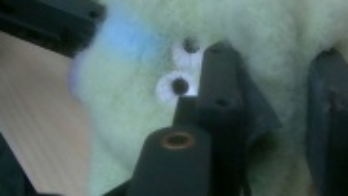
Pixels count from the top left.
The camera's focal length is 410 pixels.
**Question:** please estimate depth for the surface at (x=164, y=103)
A: 9cm
B: 7cm
**Answer:** A

**Question:** What is the distance between the camera and the surface at (x=172, y=27)?
A: 26cm
B: 43cm
C: 16cm
D: 9cm
**Answer:** D

**Question:** Please report the distance between the lens and the surface at (x=255, y=185).
A: 9cm
B: 2cm
C: 5cm
D: 1cm
**Answer:** A

**Question:** Distance of the surface at (x=288, y=128) from camera < 4cm?
A: No
B: Yes
**Answer:** A

**Question:** what's the real distance the surface at (x=204, y=114) to the surface at (x=269, y=63)
**Answer:** 2cm

**Question:** Estimate the real-world distance between the surface at (x=172, y=27) and the surface at (x=335, y=4).
A: 7cm
B: 2cm
C: 4cm
**Answer:** C

**Question:** Find the distance between the surface at (x=269, y=63) and the camera.
A: 5cm
B: 8cm
**Answer:** B

